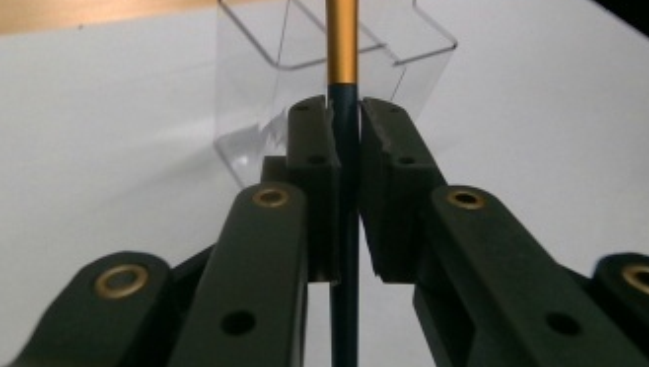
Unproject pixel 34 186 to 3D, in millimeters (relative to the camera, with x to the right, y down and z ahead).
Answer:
(-156, 2, 226)

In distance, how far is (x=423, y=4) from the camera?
17.96 inches

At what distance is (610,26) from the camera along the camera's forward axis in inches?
20.76

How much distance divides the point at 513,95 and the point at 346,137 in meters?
0.331

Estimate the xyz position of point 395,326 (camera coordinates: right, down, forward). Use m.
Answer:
(0.037, 0.075, 0.226)

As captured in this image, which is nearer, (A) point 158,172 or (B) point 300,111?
(B) point 300,111

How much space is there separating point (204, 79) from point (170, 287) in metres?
0.268

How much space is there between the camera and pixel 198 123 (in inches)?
11.08

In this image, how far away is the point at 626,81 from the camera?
44.9cm

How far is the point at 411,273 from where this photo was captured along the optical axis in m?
0.091

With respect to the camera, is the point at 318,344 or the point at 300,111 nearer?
the point at 300,111

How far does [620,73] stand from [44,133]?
53.3 centimetres

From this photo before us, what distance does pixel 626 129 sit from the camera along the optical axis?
1.284 ft

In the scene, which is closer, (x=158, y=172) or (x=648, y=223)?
(x=158, y=172)

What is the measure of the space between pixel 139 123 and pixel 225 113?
72 mm

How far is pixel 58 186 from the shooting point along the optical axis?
0.230 metres

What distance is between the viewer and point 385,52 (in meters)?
0.206

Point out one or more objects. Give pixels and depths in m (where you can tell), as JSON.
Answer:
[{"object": "brush", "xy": [342, 87], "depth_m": 0.107}, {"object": "clear box", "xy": [247, 87]}]
